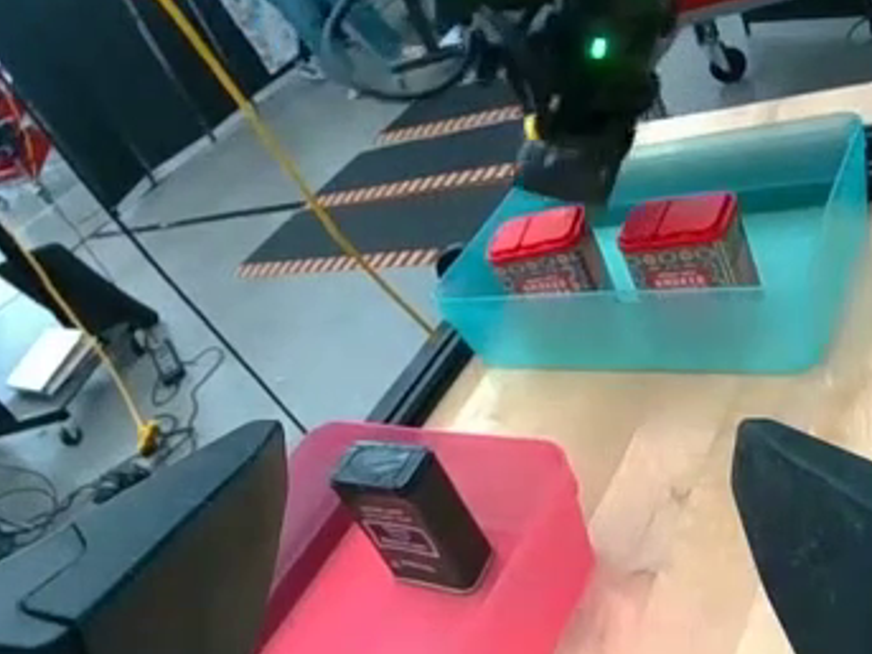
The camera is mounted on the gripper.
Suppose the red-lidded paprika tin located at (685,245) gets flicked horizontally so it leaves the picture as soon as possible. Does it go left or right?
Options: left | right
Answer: right
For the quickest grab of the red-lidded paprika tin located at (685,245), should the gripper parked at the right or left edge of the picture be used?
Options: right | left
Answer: right
